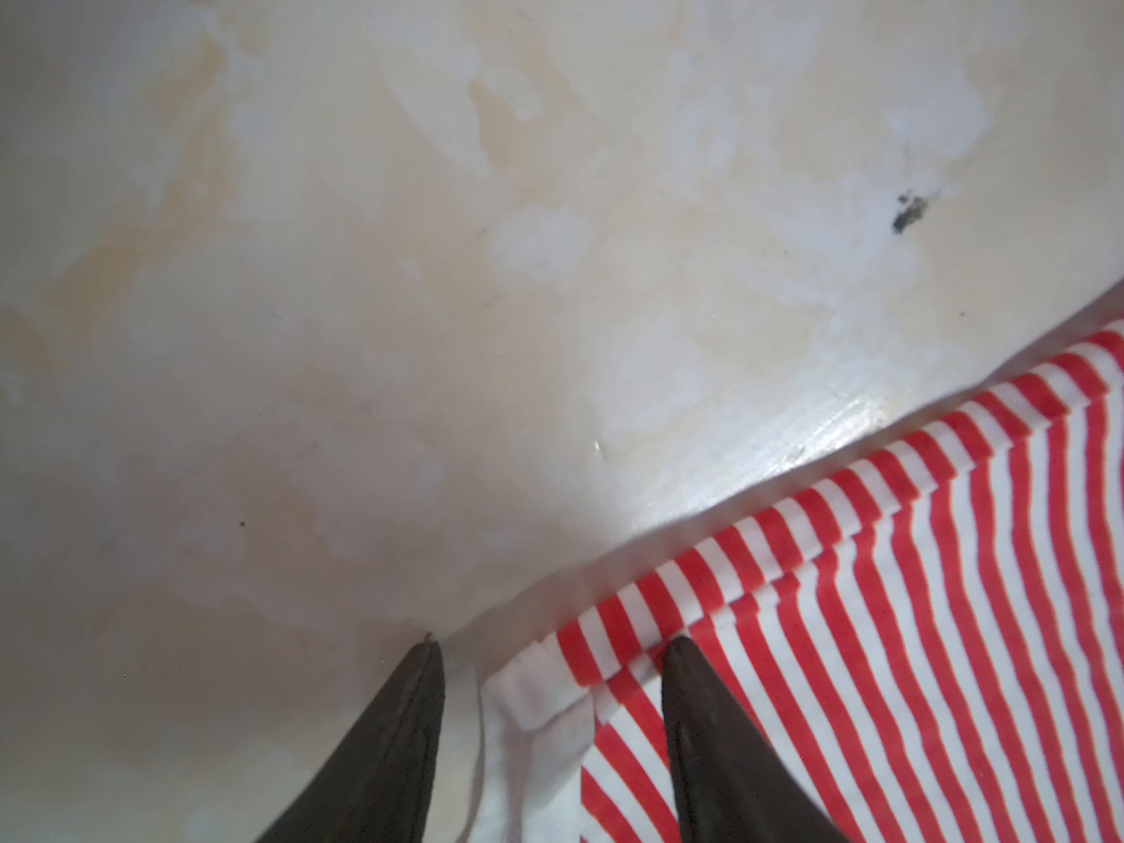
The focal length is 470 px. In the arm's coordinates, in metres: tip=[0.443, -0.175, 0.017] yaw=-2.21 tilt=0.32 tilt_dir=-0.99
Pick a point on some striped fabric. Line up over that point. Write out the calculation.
Striped fabric: pixel (951, 624)
Where the gripper would land: (538, 665)
Offset right in the image ≈ 0.099 m
Offset up in the image ≈ -0.001 m
Image right, in the arm's axes = (cos(yaw), sin(yaw)) = (cos(-2.21), sin(-2.21)) = (-0.597, -0.803)
Image up, in the arm's axes = (-sin(yaw), cos(yaw)) = (0.803, -0.597)
Move = offset right × image right + offset up × image up = 0.099 × (-0.597, -0.803) + (-0.001) × (0.803, -0.597) = (-0.060, -0.079) m
Target = tip + move = (0.443, -0.175) + (-0.060, -0.079) = (0.383, -0.254) m
Distance to move = √((-0.060)² + (-0.079)²) = 0.099 m
Lined up before moving (within 0.02 m)? 0.099 ≥ 0.02, so no
